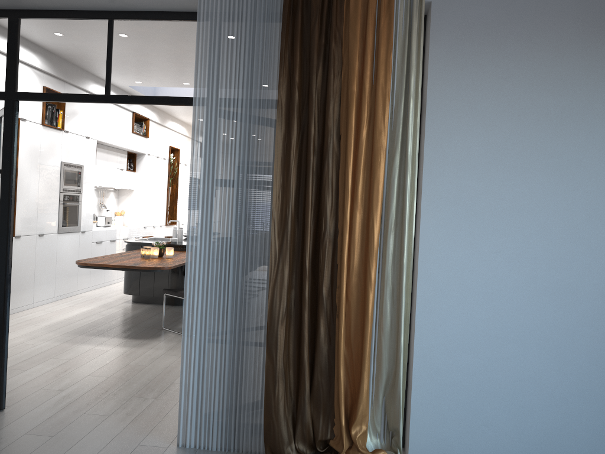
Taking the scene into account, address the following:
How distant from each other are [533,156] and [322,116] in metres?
1.23

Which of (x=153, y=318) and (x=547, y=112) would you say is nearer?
(x=547, y=112)

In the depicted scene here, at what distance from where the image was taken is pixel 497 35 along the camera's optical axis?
3009mm

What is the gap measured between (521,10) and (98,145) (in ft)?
24.4

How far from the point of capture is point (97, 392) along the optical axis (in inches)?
156

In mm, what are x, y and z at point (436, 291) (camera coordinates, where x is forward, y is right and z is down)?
(3046, 782, 456)

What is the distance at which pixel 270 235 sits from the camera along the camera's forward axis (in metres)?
3.09

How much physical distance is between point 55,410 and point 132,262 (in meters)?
2.22

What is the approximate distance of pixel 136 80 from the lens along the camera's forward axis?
345cm

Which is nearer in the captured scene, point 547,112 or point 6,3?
point 547,112

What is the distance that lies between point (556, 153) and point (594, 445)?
1.67m

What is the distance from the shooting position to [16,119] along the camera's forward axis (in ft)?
11.5

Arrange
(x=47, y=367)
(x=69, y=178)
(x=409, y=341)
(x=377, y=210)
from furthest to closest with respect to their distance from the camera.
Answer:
(x=69, y=178)
(x=47, y=367)
(x=409, y=341)
(x=377, y=210)

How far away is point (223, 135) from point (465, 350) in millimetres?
1900

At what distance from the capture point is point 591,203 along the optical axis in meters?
2.96

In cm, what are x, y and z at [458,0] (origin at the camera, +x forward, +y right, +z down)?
(303, 90, -123)

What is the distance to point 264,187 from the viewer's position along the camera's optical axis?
122 inches

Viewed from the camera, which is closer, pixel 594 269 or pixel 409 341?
pixel 594 269

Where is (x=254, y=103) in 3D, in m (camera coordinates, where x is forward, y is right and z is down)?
(3.12, -0.28, -0.65)

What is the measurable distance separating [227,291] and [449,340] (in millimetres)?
1333

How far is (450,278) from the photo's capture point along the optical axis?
304 centimetres

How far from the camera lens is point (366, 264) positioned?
2960mm

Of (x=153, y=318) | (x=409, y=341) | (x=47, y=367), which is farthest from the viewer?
(x=153, y=318)
